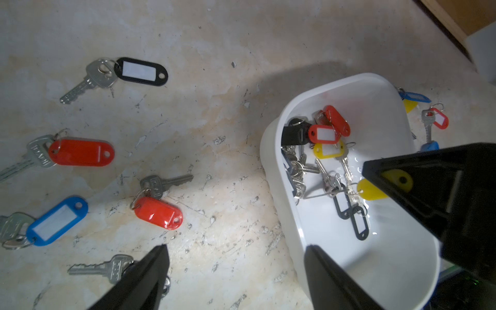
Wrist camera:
Operator: Would the blue tag at (49, 227) be on the left or right hand side of a person looking over the camera's shoulder?
Robot: Left.
Operator: From the camera's view, would pushing the blue tag at (49, 227) on its right side make it slide toward the black tag at (145, 72)?
Robot: No.
Operator: In a NumPy image array indexed as img[row, col] with row 0 at the top, is the row index of the black tag at (145, 72) smaller than that of the blue tag at (49, 227)?
Robot: Yes.
